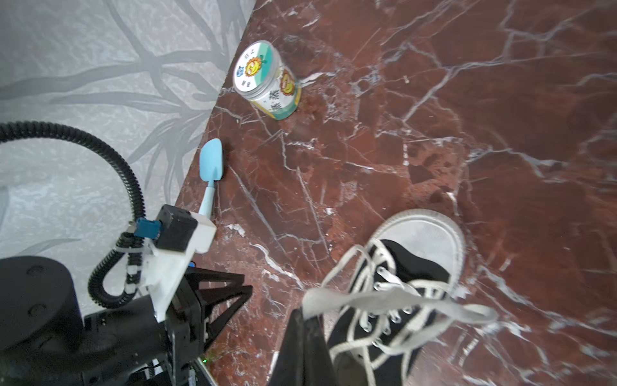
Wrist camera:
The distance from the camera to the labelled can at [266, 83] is 325 mm.
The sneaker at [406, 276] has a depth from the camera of 233 mm.
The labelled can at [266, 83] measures 77 mm across.
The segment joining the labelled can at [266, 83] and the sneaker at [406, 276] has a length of 302 mm.
